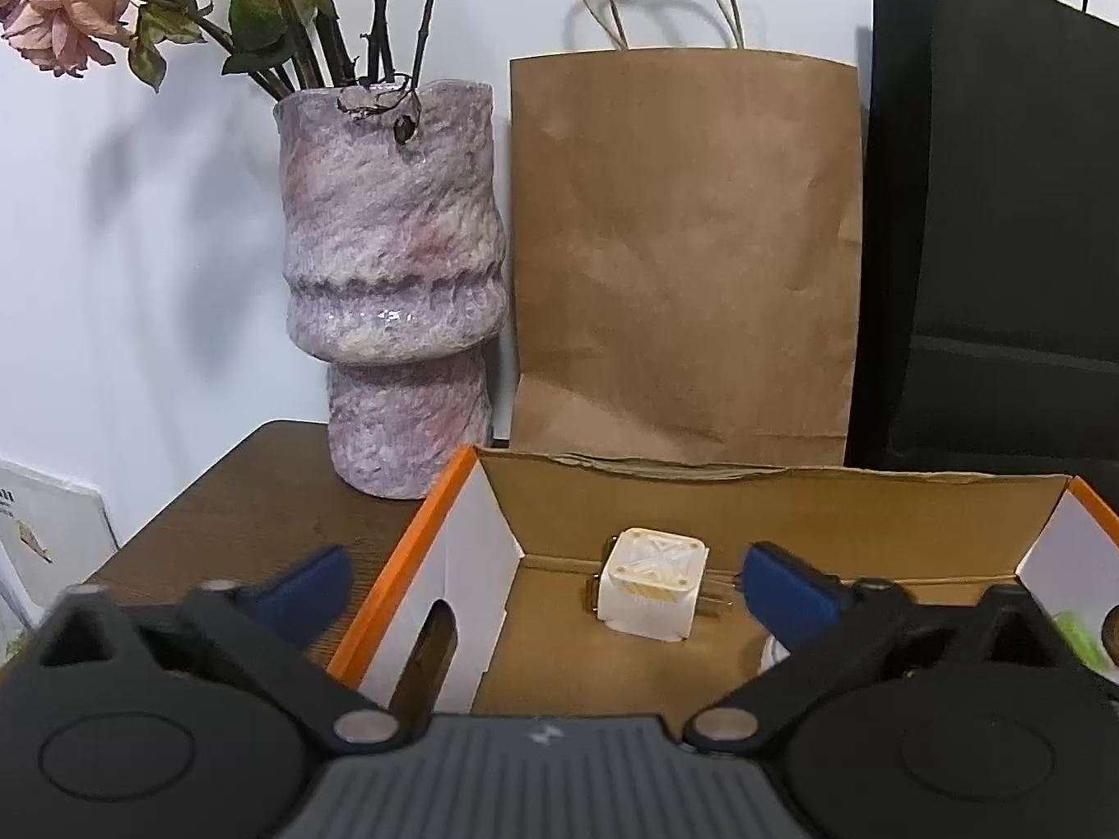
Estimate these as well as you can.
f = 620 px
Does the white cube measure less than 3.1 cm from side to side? No
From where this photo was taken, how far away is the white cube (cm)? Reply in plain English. Seen from the camera, the white cube lies at a depth of 24.8 cm.
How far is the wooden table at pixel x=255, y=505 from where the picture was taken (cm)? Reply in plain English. The range from the camera to the wooden table is 35.5 cm.
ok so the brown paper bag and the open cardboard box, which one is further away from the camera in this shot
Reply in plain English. Ranking the brown paper bag and the open cardboard box by depth, the farther comes out as the brown paper bag.
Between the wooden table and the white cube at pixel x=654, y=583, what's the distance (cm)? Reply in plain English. A straight line from the wooden table to the white cube would be 25.5 cm long.
